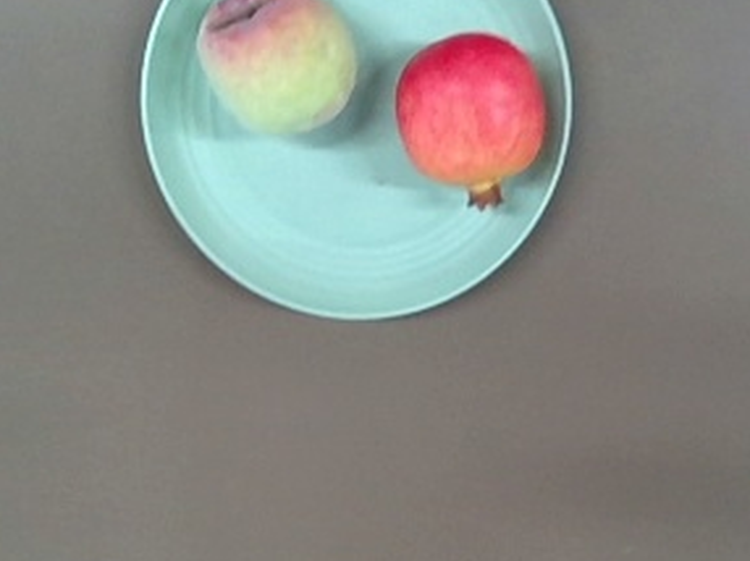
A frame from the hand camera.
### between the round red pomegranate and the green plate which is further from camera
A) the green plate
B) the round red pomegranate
A)

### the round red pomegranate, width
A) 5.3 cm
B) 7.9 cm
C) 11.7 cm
B)

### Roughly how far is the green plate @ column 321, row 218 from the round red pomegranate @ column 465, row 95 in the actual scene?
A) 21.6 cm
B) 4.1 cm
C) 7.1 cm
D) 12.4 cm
D)

